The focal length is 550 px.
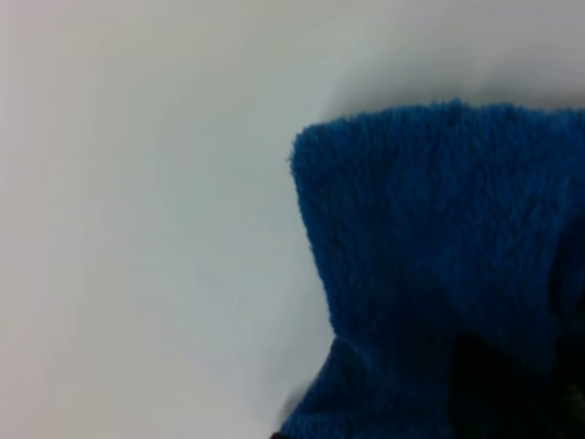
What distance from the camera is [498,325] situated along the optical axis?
124mm

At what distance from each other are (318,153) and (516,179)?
0.043 meters

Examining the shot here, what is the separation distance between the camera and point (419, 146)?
12.2 cm

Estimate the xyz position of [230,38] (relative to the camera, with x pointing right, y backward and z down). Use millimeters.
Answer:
(-14, -135, -45)

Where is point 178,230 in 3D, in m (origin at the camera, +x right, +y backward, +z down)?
(-0.029, -0.148, 0.002)

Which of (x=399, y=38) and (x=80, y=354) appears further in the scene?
(x=80, y=354)

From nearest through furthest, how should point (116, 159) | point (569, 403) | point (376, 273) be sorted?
point (569, 403) < point (376, 273) < point (116, 159)

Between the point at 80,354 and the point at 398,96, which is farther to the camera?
the point at 80,354

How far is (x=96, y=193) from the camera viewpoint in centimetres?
15.3

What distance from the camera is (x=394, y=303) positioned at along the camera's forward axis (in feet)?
0.425

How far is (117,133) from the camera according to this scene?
0.148 metres

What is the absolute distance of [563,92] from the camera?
4.58 inches

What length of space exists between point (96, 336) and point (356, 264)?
8.1 cm

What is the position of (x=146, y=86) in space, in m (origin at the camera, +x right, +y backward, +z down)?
(-0.036, -0.144, -0.035)

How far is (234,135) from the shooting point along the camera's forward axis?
0.456ft

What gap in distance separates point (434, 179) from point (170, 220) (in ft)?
0.227

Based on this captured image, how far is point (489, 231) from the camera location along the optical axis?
0.397 feet

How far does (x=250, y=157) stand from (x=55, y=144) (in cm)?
5.7

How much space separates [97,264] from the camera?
15.7cm

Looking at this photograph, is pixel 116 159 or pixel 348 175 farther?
pixel 116 159

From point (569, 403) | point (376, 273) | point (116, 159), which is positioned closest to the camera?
point (569, 403)

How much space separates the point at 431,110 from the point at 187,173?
0.063 metres

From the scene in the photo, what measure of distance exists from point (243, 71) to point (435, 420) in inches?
3.70
